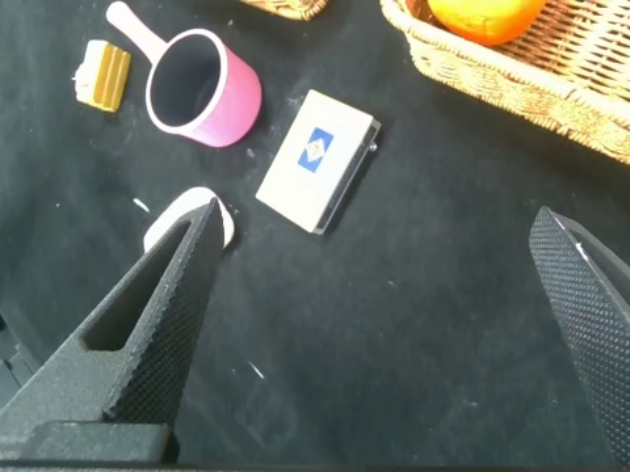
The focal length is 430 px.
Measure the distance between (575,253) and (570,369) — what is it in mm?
188

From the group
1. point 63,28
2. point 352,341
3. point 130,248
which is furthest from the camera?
point 63,28

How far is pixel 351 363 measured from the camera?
31.3 centimetres

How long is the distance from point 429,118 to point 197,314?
0.832ft

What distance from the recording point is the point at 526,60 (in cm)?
27.5

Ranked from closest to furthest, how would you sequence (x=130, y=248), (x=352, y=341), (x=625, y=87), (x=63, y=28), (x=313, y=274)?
(x=625, y=87)
(x=352, y=341)
(x=313, y=274)
(x=130, y=248)
(x=63, y=28)

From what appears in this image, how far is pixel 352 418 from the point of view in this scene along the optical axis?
30.6 centimetres

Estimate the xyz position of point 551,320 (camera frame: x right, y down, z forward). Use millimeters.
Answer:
(146, 52, 252)

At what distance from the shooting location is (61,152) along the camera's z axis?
1.697ft

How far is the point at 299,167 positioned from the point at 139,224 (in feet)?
0.646

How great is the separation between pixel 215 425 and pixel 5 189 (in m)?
0.427

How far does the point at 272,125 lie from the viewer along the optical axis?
376mm

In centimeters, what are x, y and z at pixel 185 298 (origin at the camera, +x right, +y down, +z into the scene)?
(-3.0, 1.5, 10.2)

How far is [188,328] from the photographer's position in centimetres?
10.2

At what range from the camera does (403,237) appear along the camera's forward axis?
1.005ft

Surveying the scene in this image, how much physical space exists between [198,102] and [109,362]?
38.0 cm

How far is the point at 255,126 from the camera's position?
1.262 feet

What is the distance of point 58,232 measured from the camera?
0.503 meters

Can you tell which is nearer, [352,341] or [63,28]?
[352,341]

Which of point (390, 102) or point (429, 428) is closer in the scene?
point (429, 428)

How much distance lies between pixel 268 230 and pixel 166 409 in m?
0.279

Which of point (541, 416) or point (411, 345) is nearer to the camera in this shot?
point (541, 416)

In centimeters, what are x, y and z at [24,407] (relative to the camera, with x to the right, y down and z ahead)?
(-4.7, 2.8, 7.1)
